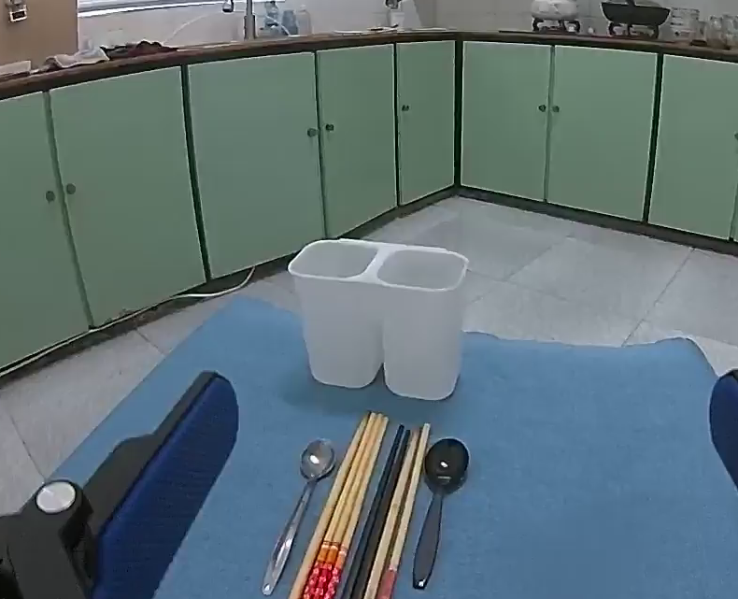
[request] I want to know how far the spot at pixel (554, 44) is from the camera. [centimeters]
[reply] That's 204.8 centimeters.
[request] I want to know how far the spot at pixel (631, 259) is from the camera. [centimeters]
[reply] That's 191.5 centimeters.
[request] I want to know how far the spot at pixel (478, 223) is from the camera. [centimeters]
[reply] That's 232.2 centimeters.
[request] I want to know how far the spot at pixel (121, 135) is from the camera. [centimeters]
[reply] That's 144.2 centimeters.
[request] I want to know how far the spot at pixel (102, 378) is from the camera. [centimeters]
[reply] That's 143.2 centimeters.
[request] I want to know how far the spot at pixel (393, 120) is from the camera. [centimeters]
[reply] That's 219.4 centimeters.
